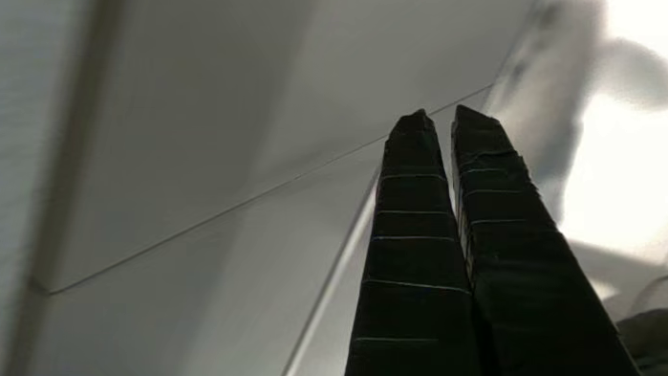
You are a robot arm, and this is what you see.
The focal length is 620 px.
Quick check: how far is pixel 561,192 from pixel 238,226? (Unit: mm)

The distance is about 631 mm.

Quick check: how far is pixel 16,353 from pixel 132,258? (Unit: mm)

The distance is about 51 mm.

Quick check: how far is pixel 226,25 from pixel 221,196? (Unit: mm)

The distance is about 92 mm.

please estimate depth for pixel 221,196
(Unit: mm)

Its depth is about 291 mm.

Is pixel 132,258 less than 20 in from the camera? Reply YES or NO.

YES

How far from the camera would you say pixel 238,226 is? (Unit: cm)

That's 32.7 cm.

